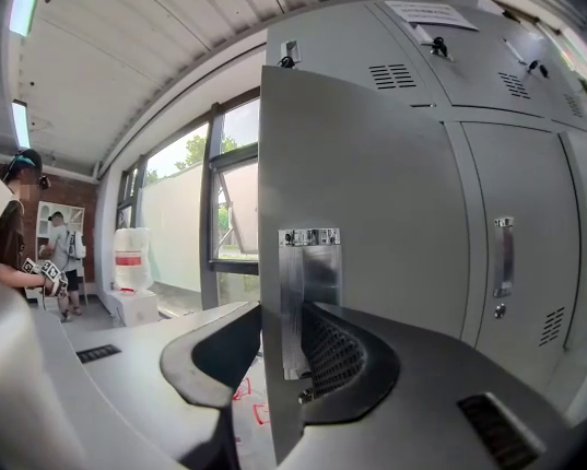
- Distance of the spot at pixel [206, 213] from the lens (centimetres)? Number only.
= 123
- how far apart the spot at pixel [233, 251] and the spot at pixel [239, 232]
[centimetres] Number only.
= 17
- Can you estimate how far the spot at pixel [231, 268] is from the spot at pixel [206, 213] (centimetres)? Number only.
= 49
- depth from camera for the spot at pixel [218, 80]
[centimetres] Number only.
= 99
